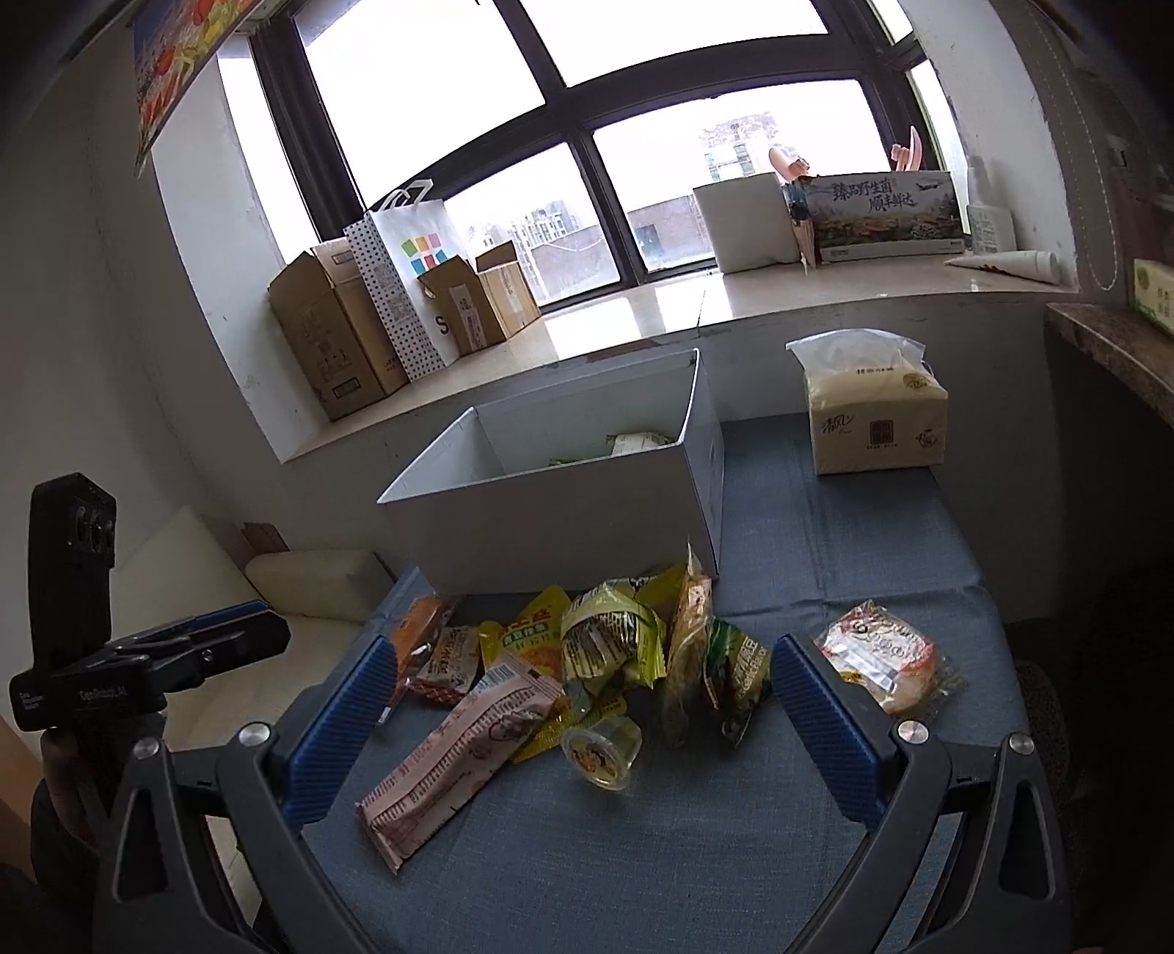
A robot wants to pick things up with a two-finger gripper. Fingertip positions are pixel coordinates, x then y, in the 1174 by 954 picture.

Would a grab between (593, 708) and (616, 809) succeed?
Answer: No

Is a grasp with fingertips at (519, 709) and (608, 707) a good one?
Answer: No

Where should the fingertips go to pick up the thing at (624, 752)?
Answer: [[549, 750], [664, 760]]

